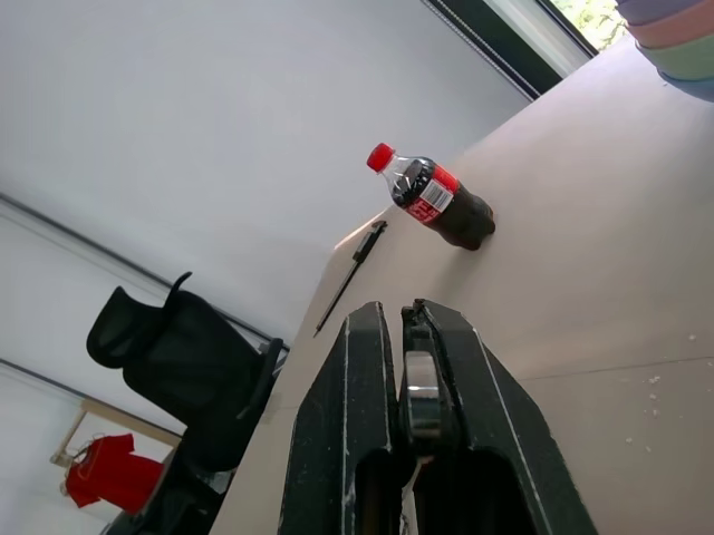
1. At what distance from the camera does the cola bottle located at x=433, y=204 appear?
44.3 centimetres
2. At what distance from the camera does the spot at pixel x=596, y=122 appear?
41.6 centimetres
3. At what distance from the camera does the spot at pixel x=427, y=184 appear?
43.8 centimetres
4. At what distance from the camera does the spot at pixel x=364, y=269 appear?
74.8 centimetres
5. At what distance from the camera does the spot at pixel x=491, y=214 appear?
47.0 centimetres
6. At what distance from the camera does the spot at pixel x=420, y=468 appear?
6.3 centimetres
